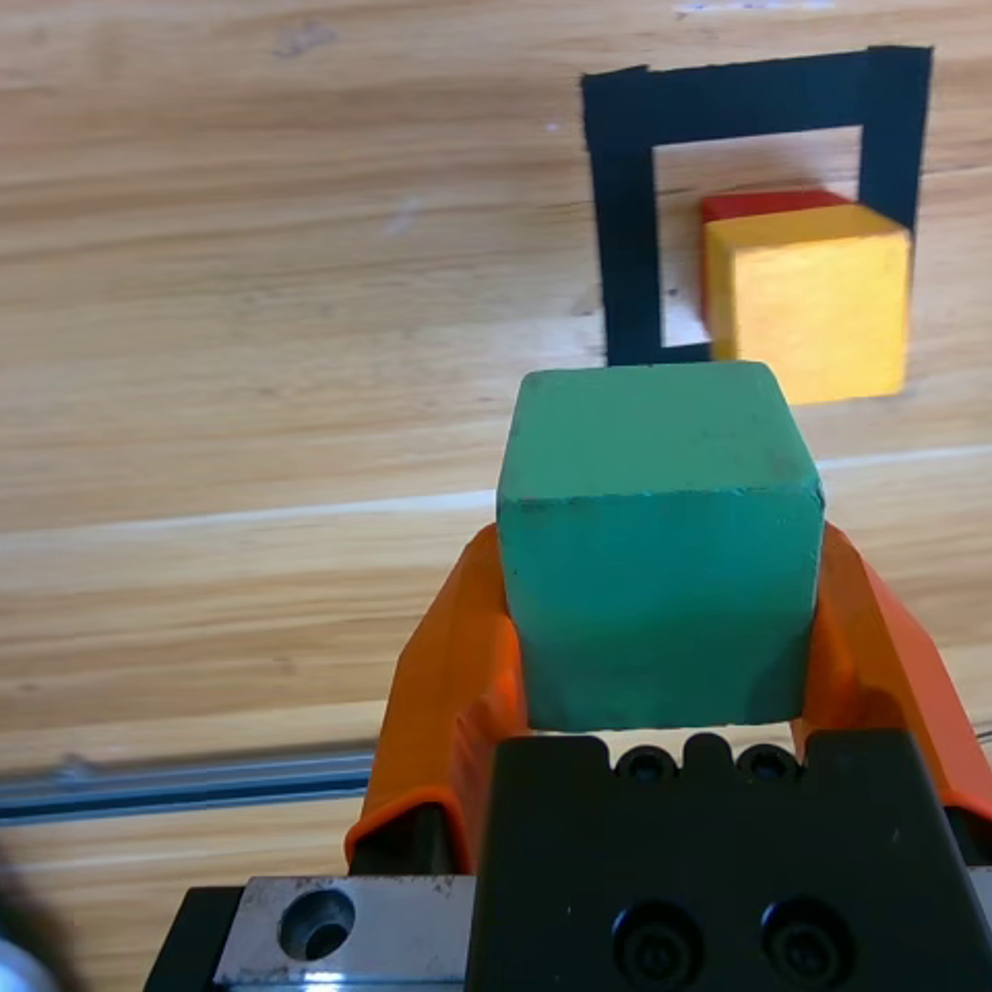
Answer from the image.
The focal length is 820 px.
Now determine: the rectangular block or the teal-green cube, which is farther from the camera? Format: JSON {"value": "rectangular block"}
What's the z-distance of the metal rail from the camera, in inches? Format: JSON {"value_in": 13.1}
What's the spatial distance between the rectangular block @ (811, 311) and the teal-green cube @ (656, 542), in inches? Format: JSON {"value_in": 4.0}
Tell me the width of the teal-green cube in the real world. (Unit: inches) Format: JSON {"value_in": 1.7}
